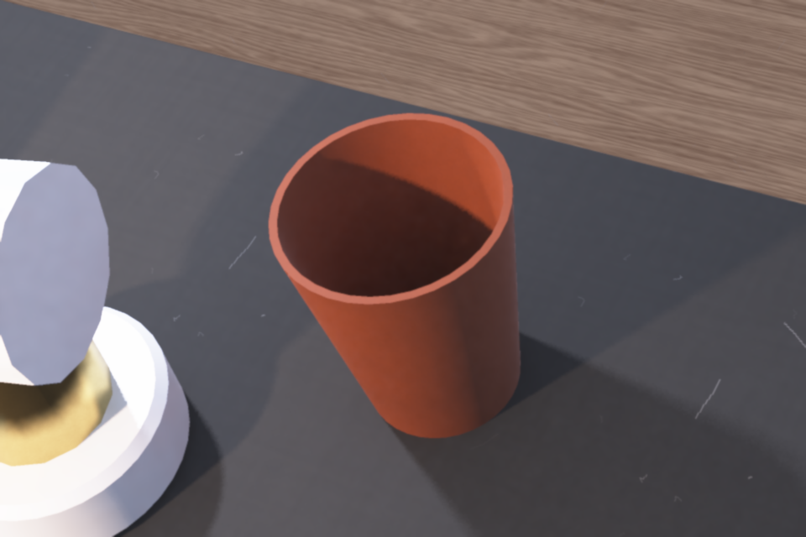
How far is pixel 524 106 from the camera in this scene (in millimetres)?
2020

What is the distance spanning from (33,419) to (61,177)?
3.78 inches

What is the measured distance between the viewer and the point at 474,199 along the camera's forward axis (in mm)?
623

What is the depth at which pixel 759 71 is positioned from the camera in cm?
197.7

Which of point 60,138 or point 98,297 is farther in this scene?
point 60,138

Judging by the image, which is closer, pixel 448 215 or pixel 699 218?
pixel 448 215

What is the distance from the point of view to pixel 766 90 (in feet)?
6.418

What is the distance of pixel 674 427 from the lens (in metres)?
0.627

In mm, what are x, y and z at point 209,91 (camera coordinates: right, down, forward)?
(-90, -82, 792)

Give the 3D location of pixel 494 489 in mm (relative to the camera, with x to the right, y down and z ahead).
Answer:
(33, 81, 626)

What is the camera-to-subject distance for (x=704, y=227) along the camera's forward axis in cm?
68.2

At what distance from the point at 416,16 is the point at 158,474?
1.569 metres

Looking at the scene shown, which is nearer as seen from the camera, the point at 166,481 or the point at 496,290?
the point at 496,290

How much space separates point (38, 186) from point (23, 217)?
1.3 cm

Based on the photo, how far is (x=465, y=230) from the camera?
0.640 m

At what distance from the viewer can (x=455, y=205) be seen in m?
0.633

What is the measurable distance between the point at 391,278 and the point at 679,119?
1346 millimetres

